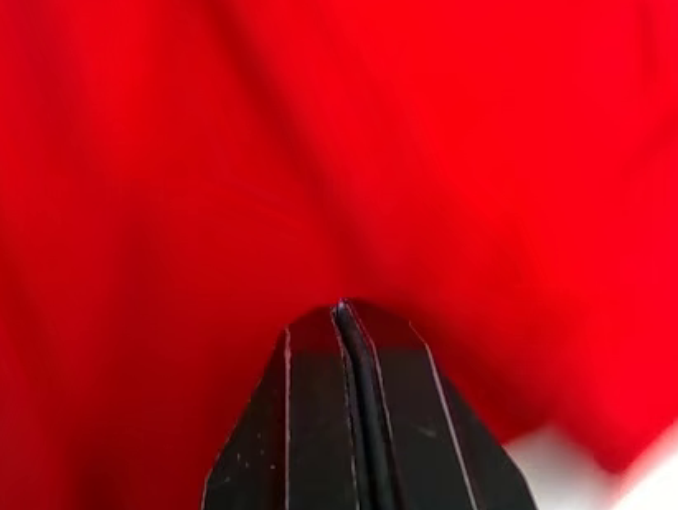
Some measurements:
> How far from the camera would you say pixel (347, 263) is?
That's 9.6cm.
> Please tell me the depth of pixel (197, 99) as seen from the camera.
Depth: 10.5cm.
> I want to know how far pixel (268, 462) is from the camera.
Maybe 6.2cm.
